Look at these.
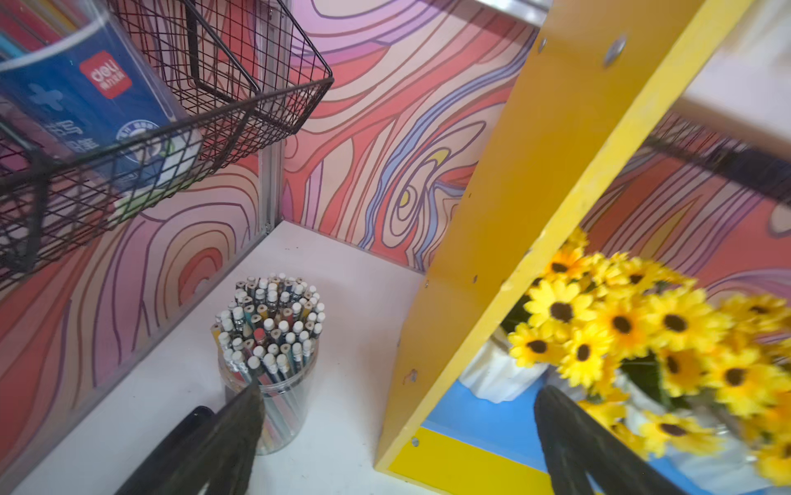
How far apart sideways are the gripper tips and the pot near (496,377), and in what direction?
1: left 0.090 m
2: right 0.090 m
2: right 0.090 m
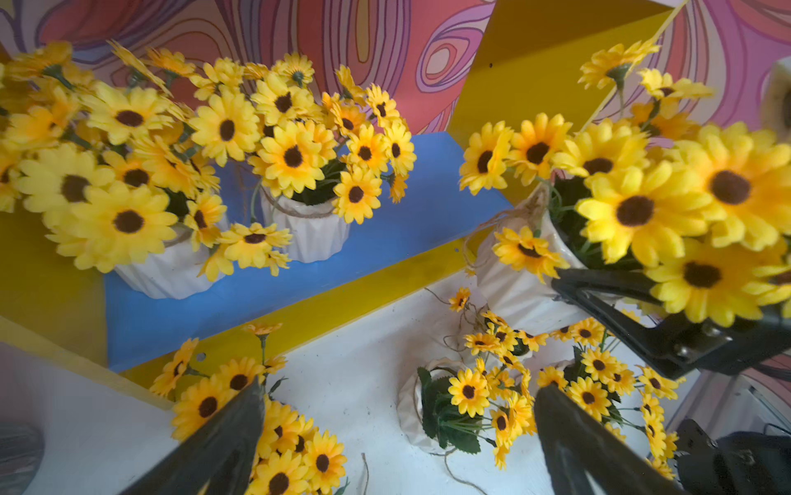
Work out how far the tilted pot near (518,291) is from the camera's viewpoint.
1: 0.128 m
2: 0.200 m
2: 0.200 m
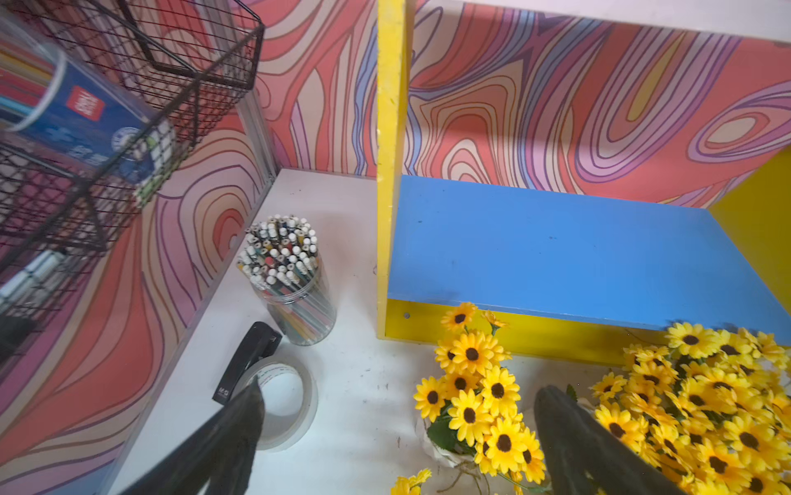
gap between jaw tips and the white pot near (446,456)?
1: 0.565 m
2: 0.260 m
2: 0.260 m
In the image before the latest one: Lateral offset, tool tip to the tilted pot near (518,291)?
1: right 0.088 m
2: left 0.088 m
1: right 0.088 m
